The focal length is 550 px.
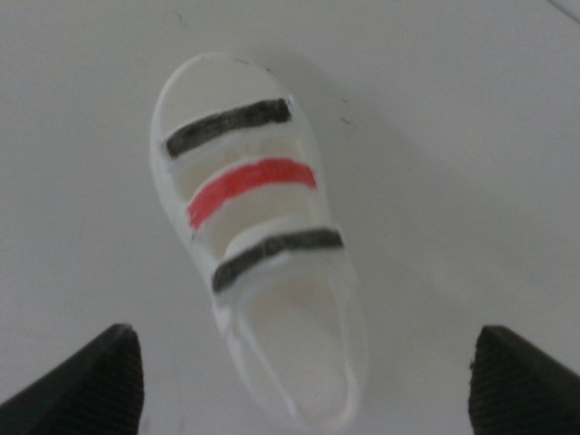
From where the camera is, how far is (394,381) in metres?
0.221

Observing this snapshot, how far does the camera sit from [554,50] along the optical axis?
0.771ft

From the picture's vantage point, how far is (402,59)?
226 millimetres

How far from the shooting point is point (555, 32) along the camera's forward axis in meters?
0.235

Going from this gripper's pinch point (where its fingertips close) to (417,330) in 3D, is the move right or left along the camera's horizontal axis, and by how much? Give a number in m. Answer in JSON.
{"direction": "right", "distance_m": 0.047}

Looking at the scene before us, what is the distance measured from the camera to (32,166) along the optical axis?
0.204 meters

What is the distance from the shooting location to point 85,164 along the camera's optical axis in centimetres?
20.6

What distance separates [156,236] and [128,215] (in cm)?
1.3

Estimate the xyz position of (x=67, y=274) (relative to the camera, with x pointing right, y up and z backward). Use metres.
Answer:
(-0.084, -0.022, -0.205)

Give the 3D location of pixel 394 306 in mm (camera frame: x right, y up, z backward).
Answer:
(42, -36, -222)

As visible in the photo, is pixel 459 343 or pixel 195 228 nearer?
pixel 195 228

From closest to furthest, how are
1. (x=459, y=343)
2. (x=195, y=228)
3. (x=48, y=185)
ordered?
(x=195, y=228)
(x=48, y=185)
(x=459, y=343)

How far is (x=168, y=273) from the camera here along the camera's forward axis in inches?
8.24

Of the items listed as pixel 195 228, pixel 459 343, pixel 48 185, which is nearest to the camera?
pixel 195 228

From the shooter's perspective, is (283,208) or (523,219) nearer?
(283,208)

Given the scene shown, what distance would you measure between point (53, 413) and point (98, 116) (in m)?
0.151

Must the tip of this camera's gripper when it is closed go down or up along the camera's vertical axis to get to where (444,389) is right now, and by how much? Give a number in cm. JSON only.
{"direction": "down", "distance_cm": 3.8}

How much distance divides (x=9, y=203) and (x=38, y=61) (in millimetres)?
55

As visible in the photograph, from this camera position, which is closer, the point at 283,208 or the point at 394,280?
the point at 283,208

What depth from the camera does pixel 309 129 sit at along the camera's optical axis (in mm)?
217

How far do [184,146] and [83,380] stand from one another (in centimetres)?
10.8

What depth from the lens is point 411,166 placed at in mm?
225

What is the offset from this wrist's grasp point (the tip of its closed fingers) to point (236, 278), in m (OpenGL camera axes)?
(-0.022, 0.012, -0.054)

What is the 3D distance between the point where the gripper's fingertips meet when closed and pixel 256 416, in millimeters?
106

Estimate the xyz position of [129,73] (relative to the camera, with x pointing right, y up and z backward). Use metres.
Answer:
(-0.061, 0.055, -0.209)

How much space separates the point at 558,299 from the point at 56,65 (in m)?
0.222

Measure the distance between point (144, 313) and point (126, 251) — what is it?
0.080 ft
